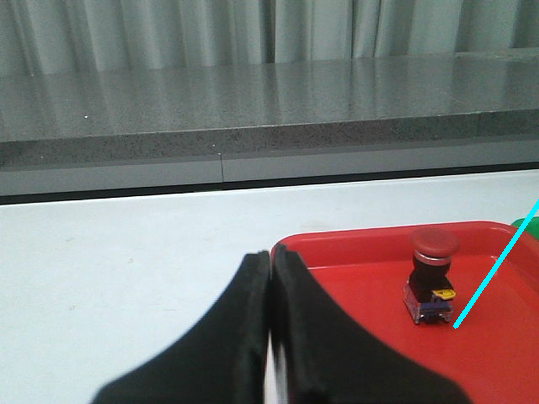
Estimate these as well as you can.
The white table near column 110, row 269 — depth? ~45.6 cm
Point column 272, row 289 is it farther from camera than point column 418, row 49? No
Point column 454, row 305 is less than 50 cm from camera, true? Yes
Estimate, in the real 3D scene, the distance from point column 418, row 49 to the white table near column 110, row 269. ~108.6 cm
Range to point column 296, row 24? ~115.0 cm
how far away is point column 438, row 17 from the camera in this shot ~116.0 cm
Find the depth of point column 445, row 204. ~55.2 cm
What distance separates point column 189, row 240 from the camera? ~50.6 cm
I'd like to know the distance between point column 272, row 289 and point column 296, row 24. ~114.3 cm
